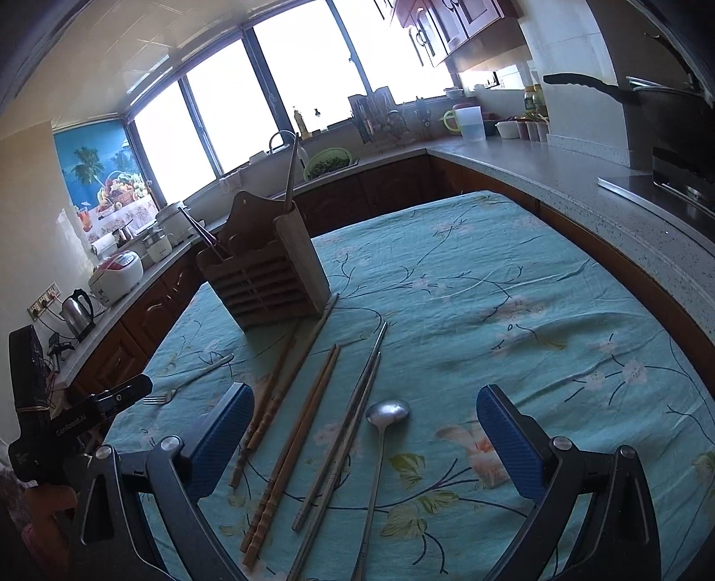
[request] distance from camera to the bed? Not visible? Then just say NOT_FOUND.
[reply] NOT_FOUND
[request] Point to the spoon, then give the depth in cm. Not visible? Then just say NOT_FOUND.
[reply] x=384, y=413, 20.7 centimeters
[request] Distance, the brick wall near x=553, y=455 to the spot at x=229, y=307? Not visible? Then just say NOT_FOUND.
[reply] NOT_FOUND
